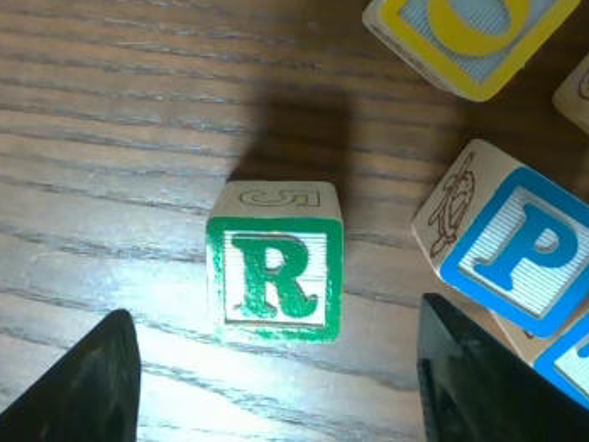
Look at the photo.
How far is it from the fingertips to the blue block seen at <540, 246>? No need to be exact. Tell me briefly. 65 mm in a straight line.
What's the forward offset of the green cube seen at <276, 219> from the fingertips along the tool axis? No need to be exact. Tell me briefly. Something like 30 mm.
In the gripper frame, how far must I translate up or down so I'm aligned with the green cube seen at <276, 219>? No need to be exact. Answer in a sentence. You need 8 mm up.
